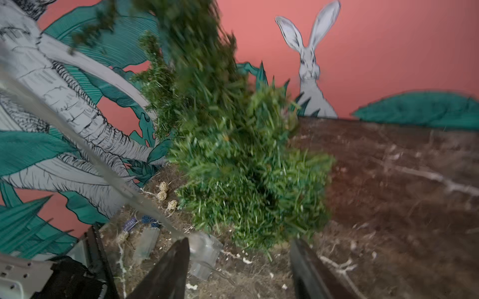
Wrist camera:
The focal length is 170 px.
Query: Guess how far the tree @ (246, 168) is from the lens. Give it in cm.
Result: ~18.6 centimeters
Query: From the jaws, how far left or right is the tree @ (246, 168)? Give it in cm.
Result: right 0.8 centimeters
